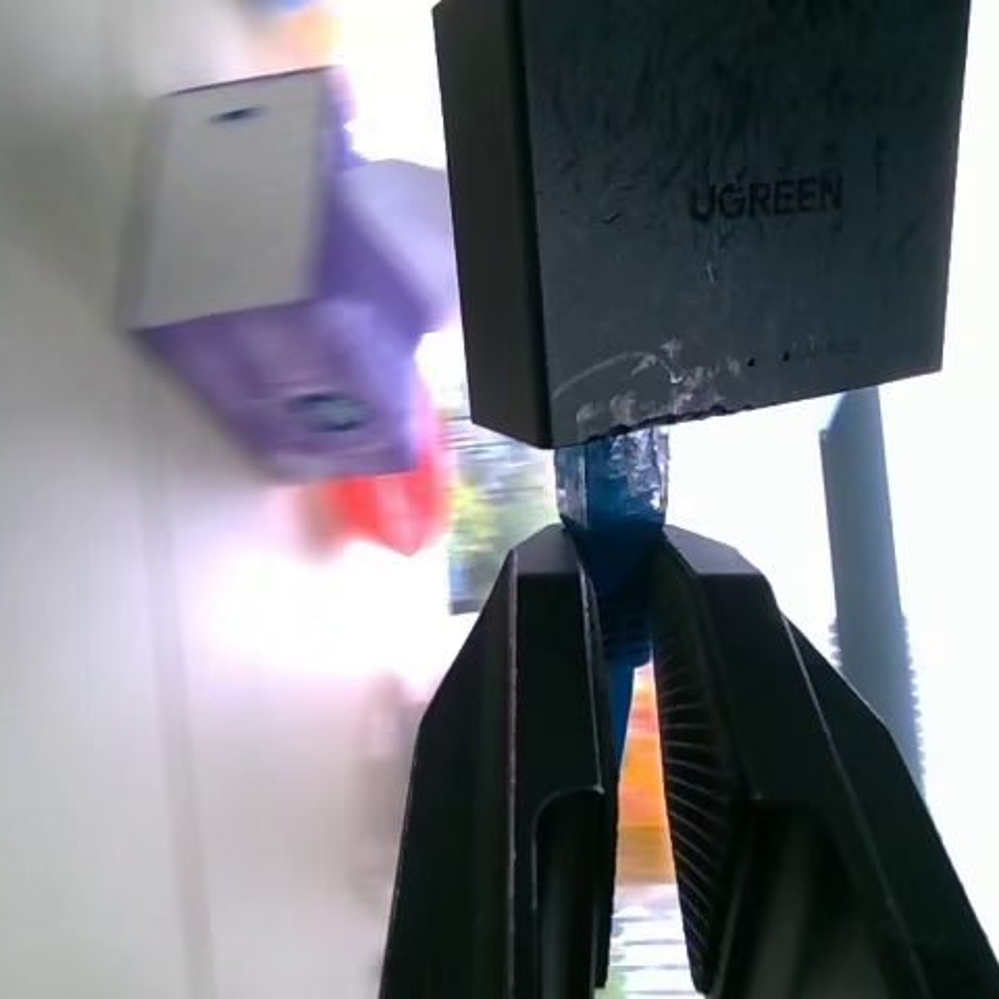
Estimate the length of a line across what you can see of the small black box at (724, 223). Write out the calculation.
Real span ≈ 5.0 cm
Edges: (454, 223), (950, 223)
Apparent span = 950 - 454 = 496 px
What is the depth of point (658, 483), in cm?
8.9
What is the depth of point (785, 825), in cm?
6.0
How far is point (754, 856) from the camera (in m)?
0.06
